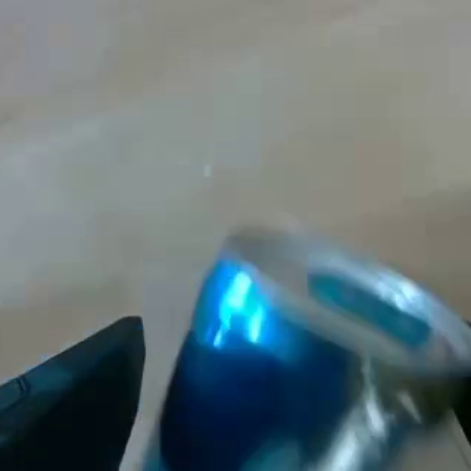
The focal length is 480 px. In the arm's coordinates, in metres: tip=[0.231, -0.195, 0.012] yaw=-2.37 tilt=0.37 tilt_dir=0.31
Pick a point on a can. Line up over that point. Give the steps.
Can: pixel (290, 384)
Where the gripper would land: (305, 344)
Offset right in the image ≈ 0.004 m
Offset up in the image ≈ 0.002 m
Image right, in the arm's axes = (cos(yaw), sin(yaw)) = (cos(-2.37), sin(-2.37)) = (-0.717, -0.697)
Image up, in the arm's axes = (-sin(yaw), cos(yaw)) = (0.697, -0.717)
Move = offset right * image right + offset up * image up = 0.004 * (-0.717, -0.697) + 0.002 * (0.697, -0.717) = (-0.001, -0.004) m
Target = tip + move = (0.231, -0.195) + (-0.001, -0.004) = (0.230, -0.199) m
Distance to move = sqrt((-0.001)^2 + (-0.004)^2) = 0.004 m
Lined up before the move (within 0.02 m)? 0.004 < 0.02, so yes
